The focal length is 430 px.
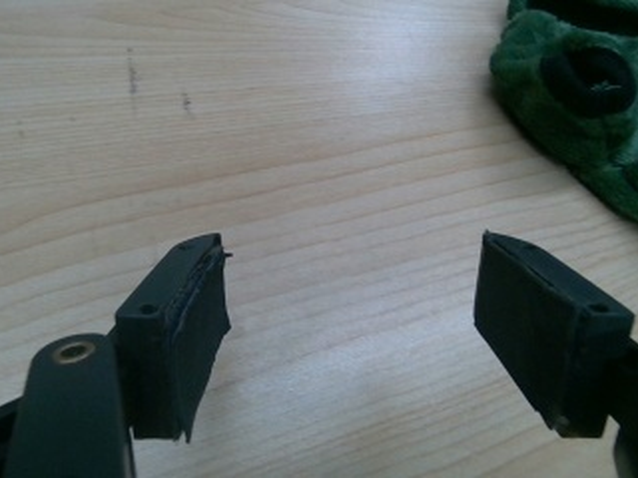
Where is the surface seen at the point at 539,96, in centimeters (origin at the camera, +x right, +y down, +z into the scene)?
(9.0, -5.8, 17.9)

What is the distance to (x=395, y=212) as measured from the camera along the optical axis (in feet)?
0.560

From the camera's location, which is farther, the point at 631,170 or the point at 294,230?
the point at 631,170

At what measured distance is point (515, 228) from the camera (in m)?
0.176

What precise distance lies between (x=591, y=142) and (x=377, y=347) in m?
0.124

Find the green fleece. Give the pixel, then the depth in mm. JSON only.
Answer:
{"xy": [621, 110], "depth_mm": 162}

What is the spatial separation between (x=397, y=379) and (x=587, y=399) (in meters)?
0.070

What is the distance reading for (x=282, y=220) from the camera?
0.161 meters

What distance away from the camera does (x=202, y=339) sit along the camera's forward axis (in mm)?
82

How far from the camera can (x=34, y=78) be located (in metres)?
0.178

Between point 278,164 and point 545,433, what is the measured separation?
0.132 metres

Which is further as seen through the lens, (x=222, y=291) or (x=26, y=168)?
(x=26, y=168)

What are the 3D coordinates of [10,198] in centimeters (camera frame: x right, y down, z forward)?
(-10.9, -1.5, 14.9)

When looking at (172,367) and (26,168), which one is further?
(26,168)

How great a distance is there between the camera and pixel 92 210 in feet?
0.498

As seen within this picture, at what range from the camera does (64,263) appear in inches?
5.53

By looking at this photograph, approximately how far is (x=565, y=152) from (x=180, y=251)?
173 mm

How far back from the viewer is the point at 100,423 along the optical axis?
5.1 cm
